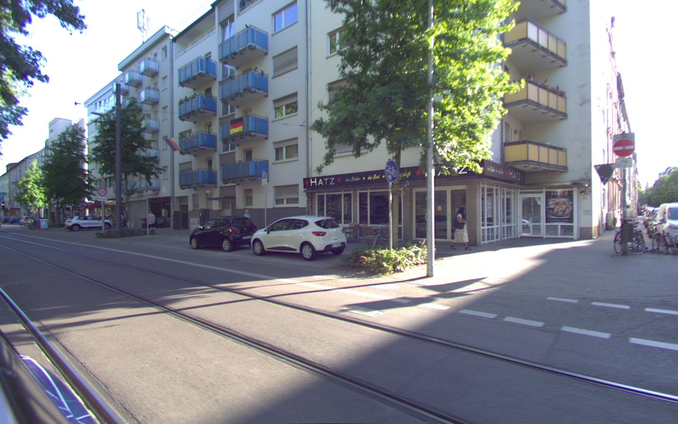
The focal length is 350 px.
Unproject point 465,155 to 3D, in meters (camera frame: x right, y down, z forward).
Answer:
(4.03, -1.63, 10.76)

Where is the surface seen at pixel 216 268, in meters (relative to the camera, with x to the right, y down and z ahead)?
(-3.57, 1.72, 10.73)

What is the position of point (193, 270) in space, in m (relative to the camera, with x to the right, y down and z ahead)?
(-4.07, 1.68, 10.22)

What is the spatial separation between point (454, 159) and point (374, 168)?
23.7 ft

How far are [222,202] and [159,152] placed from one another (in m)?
12.8

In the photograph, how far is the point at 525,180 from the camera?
19702 millimetres

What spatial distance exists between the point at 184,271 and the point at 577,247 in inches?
582

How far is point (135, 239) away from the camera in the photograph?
25.0 meters

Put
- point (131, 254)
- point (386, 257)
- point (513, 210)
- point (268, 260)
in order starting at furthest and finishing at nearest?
point (513, 210), point (131, 254), point (268, 260), point (386, 257)

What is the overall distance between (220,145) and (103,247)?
36.8 ft

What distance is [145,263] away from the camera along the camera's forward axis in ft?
39.9

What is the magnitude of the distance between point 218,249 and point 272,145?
31.5 feet

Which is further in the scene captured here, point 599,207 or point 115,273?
point 599,207

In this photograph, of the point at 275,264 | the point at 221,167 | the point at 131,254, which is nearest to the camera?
the point at 275,264

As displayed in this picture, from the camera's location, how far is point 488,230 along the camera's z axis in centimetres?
1487

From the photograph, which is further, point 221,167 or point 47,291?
point 221,167

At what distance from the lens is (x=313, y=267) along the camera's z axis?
1084 cm

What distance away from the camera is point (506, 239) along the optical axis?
16.9m

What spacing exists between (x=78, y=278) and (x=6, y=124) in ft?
158

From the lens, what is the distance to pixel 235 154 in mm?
25802

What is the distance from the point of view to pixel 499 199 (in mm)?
19401

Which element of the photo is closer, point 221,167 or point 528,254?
point 528,254

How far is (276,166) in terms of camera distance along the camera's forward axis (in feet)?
74.1
